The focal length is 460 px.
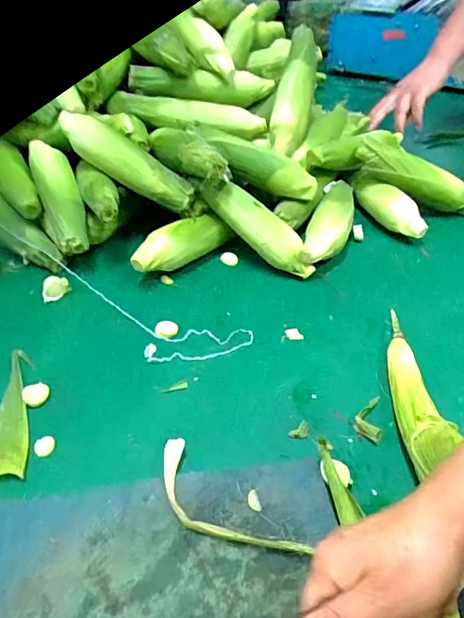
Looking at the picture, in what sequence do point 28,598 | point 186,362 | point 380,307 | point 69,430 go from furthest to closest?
point 380,307 > point 186,362 > point 69,430 > point 28,598

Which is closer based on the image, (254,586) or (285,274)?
(254,586)

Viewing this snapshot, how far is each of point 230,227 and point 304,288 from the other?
0.459 feet

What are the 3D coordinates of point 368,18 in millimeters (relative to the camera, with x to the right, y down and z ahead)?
(339, -725, 1153)

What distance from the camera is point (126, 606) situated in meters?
0.356

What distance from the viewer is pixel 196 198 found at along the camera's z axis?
2.209 ft

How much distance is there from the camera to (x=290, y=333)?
1.915 ft

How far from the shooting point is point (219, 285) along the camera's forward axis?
2.137 ft

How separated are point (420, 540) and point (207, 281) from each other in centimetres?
45.6

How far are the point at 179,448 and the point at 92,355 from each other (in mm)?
181

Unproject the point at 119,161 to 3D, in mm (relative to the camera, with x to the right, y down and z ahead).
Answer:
(-157, -206, 647)

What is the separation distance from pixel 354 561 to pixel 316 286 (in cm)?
43.2

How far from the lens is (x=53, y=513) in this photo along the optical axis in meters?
0.412

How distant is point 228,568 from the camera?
0.372 meters

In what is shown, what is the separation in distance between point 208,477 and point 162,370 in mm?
155

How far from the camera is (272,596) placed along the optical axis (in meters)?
0.358

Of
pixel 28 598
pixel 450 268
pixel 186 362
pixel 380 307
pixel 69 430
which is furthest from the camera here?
pixel 450 268

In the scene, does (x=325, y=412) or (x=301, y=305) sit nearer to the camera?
(x=325, y=412)

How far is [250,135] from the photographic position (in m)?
0.776

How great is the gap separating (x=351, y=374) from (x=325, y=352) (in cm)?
4.4

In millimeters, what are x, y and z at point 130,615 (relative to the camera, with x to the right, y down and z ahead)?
(-77, 233, 351)

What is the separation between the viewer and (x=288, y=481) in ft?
1.411
